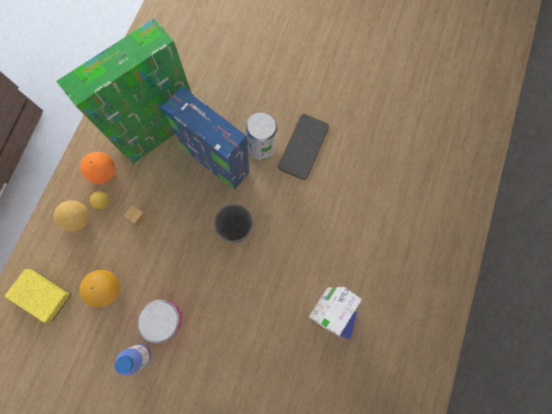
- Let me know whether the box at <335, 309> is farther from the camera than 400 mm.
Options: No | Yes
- Yes
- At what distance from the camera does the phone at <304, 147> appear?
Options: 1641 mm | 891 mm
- 891 mm
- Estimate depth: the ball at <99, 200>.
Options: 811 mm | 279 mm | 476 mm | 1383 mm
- 811 mm
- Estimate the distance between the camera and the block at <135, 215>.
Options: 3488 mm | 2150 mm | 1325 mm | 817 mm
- 817 mm
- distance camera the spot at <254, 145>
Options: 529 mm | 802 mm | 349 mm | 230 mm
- 802 mm
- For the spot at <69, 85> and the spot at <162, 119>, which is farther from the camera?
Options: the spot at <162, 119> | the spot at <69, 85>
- the spot at <162, 119>
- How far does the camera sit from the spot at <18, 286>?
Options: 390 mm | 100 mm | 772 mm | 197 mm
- 772 mm
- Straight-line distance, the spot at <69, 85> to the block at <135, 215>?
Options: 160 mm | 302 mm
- 302 mm
